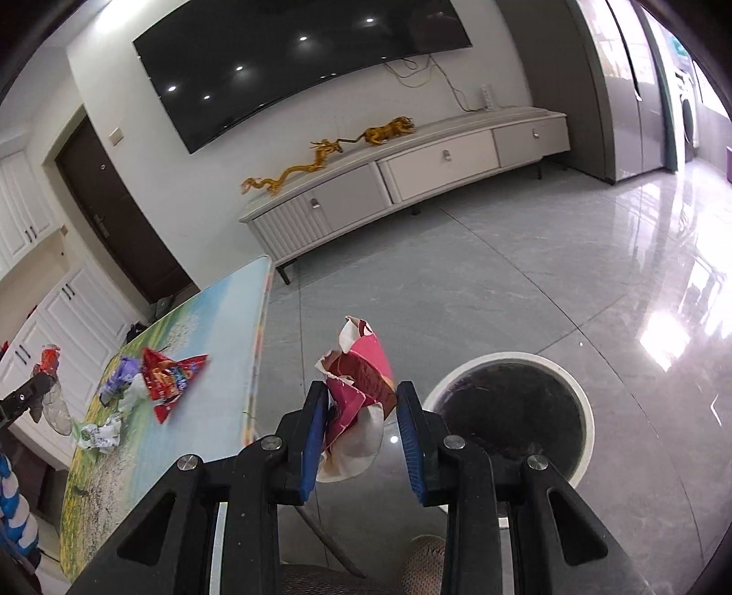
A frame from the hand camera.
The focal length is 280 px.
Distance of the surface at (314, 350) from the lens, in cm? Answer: 95.7 cm
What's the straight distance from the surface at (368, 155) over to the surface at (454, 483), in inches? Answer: 48.8 in
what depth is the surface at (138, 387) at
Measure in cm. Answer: 28.6 cm
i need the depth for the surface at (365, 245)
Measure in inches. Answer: 52.2 in
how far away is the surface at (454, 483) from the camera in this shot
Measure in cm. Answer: 6.2 cm
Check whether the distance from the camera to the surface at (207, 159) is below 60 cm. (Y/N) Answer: N
